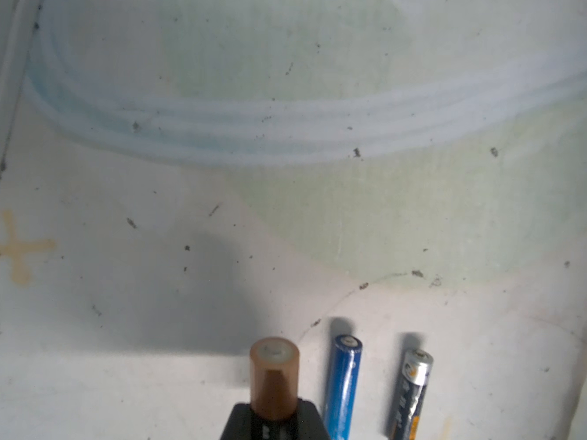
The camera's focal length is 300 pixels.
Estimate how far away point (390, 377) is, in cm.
12.1
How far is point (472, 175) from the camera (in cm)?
10.5
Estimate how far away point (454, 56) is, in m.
0.096
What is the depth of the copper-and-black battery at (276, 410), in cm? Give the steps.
Real span ≈ 1.3 cm
Endpoints: (251, 410), (295, 410)
Apparent span = 295 - 251 = 44 px
Depth = focal length × real span / apparent span = 300 × 1.3 / 44 = 8.9 cm
